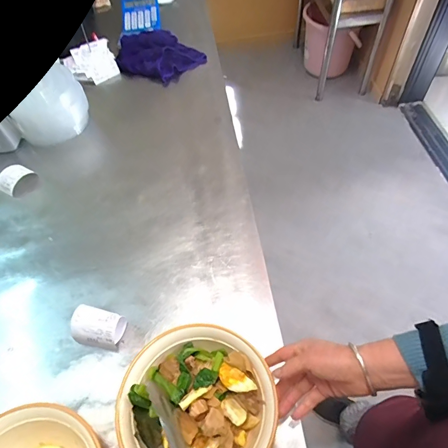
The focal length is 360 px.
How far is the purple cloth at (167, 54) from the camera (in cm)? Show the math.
Edges: (120, 39), (206, 62)
True size ≈ 25.9 cm
Size in the image = √((206 - 120)² + (62 - 39)²) = 89 px
Distance = focal length · true size / size in the image = 360 · 25.9 / 89 = 104.8 cm
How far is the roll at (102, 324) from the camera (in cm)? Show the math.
Edges: (70, 320), (123, 335)
True size ≈ 9.3 cm
Size in the image = √((123 - 70)² + (335 - 320)²) = 55 px
Distance = focal length · true size / size in the image = 360 · 9.3 / 55 = 60.9 cm
